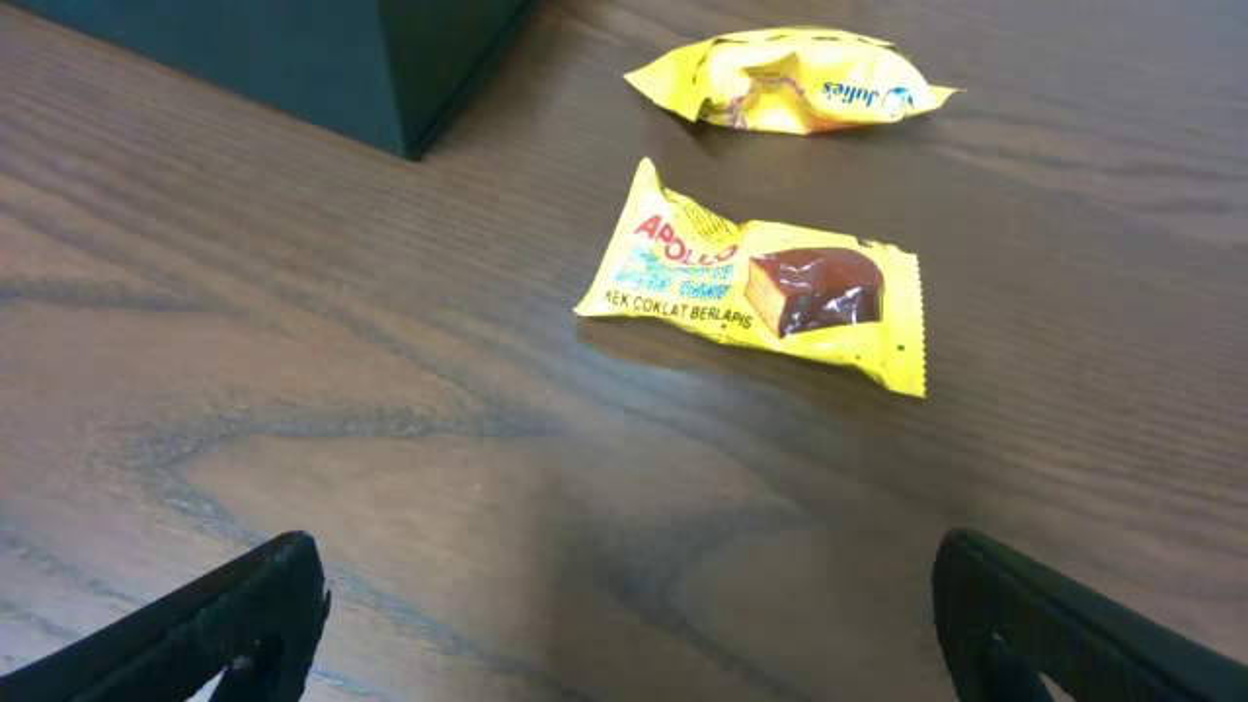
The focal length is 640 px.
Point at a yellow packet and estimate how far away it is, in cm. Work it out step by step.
Position in the image: (808, 293)
Opposite edges: (613, 237), (920, 311)
Span in the image = √((920 - 613)² + (311 - 237)²) = 316 px
Actual span ≈ 10.2 cm
Depth = focal length · actual span / span in the image = 640 · 10.2 / 316 = 20.7 cm
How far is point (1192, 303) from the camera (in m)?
0.25
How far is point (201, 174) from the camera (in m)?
0.21
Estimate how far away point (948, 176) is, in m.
0.27
